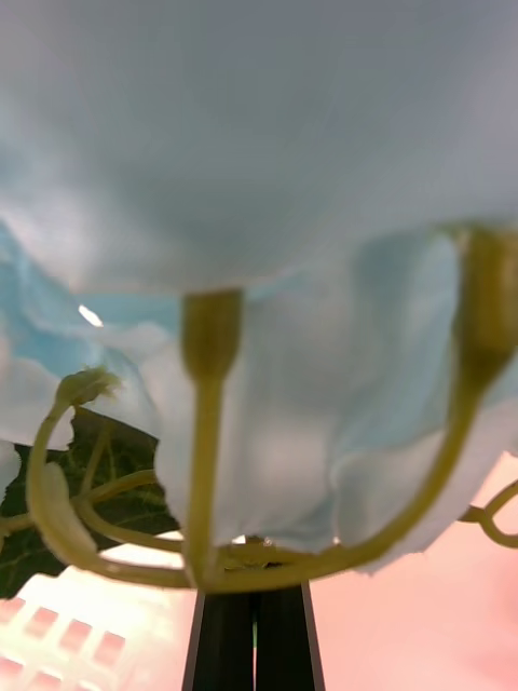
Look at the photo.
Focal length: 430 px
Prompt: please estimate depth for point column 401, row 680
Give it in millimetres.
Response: 306 mm.

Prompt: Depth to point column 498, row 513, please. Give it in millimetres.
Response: 286 mm.

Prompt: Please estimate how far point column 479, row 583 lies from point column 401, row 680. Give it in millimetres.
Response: 94 mm.

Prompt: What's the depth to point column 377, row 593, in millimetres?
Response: 300 mm.

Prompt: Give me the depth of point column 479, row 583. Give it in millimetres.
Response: 293 mm.

